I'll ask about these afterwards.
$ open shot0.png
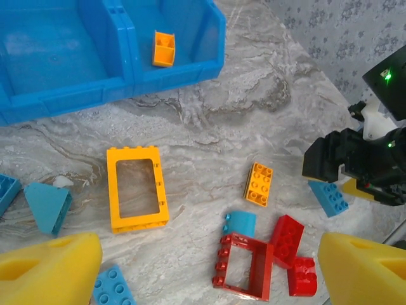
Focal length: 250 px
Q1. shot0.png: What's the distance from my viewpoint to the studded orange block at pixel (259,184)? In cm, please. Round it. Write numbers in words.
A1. Thirty-six centimetres.

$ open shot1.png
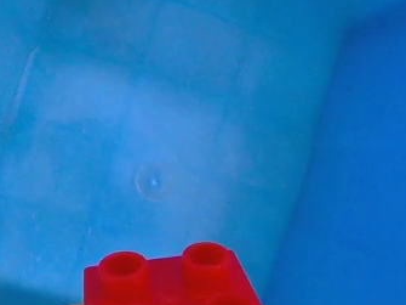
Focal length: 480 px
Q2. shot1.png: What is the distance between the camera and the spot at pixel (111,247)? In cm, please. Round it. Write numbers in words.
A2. Twenty centimetres.

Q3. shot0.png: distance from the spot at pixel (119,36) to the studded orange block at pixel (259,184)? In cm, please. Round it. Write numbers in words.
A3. Twenty-seven centimetres.

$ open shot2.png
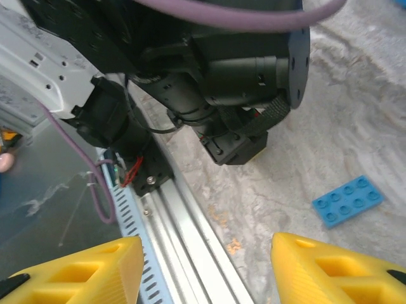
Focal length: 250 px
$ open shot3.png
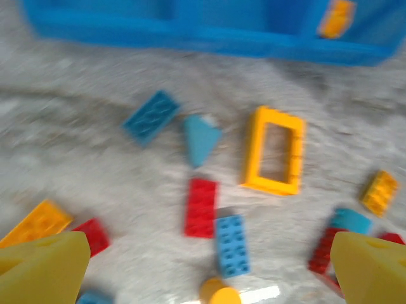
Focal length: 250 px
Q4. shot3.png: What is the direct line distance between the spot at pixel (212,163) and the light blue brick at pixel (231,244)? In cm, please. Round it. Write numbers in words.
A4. Ten centimetres.

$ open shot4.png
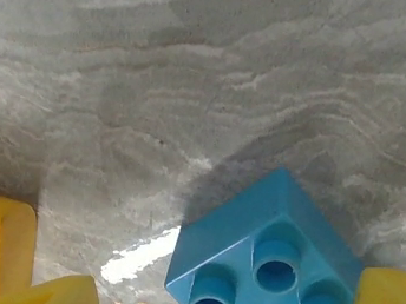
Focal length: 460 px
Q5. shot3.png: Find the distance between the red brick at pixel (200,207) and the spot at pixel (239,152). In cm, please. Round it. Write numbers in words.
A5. Nine centimetres.

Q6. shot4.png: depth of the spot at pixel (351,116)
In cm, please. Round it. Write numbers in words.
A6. Ten centimetres.

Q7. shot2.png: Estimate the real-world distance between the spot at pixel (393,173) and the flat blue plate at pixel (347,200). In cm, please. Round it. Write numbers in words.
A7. Six centimetres.

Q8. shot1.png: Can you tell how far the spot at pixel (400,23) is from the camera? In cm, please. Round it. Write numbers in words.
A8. Nineteen centimetres.

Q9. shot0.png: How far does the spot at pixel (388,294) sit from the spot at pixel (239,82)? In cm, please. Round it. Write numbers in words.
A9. Forty-five centimetres.

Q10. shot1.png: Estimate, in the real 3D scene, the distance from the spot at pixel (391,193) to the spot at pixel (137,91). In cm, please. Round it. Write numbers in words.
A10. Eleven centimetres.

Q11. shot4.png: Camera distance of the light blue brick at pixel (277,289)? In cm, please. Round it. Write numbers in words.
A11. Nine centimetres.

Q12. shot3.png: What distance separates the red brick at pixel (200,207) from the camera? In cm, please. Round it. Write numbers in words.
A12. Twenty-seven centimetres.

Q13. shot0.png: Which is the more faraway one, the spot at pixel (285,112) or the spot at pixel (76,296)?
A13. The spot at pixel (285,112).

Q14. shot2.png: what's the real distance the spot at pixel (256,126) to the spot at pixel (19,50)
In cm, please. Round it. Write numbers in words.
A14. Twenty-six centimetres.

